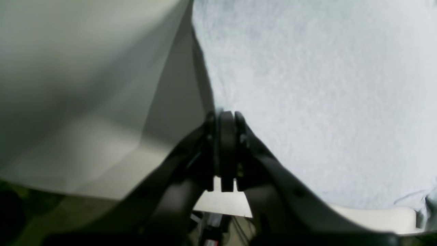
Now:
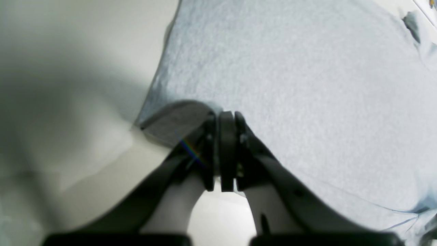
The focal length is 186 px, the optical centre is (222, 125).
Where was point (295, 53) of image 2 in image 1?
out of view
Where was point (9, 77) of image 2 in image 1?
out of view
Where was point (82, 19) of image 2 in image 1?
out of view
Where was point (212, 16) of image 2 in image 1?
out of view
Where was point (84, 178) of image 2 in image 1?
[139, 82]
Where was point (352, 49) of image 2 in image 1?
out of view
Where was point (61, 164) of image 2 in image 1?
[118, 68]
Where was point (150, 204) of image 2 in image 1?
on the gripper
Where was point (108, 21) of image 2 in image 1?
out of view
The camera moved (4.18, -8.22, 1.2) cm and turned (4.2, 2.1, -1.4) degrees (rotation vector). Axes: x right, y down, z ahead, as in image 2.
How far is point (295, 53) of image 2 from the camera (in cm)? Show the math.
Same point in image 1: out of view, so can't triangulate
Estimated depth: about 27.2 cm
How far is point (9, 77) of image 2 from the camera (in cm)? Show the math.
Same point in image 1: out of view, so can't triangulate
Estimated depth: about 16.6 cm
